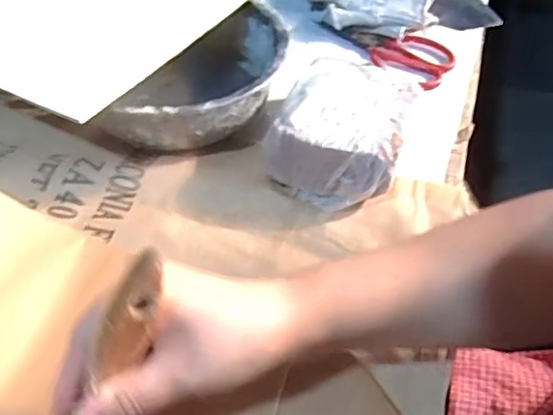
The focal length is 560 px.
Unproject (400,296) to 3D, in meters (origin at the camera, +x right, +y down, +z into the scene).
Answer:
(0.067, 0.048, 0.290)

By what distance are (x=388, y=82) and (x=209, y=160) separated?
0.618 ft

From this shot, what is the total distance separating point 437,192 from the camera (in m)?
0.523

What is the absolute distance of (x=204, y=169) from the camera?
1.761 feet

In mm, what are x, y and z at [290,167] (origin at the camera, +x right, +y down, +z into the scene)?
(14, -32, 495)

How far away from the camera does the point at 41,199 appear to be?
512 millimetres

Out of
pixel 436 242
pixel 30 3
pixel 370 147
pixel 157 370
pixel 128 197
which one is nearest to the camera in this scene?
pixel 157 370

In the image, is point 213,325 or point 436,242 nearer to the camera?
point 213,325

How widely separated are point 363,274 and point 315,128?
0.219 metres

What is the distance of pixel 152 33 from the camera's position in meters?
0.654

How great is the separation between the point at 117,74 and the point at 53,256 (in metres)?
0.254

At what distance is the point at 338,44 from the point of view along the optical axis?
2.291ft

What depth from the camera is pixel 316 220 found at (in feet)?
1.609

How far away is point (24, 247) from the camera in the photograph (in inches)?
17.56

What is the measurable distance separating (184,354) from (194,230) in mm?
238

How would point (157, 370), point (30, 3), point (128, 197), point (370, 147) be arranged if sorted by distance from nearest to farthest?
point (157, 370), point (370, 147), point (128, 197), point (30, 3)

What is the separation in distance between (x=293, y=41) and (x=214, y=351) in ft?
1.718

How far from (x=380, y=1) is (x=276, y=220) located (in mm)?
359

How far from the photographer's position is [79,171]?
0.525m

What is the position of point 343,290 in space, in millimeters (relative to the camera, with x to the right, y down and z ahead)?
(36, 44, 285)

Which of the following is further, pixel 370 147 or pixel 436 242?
pixel 370 147

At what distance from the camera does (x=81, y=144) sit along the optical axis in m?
0.557

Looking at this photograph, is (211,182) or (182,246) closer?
(182,246)
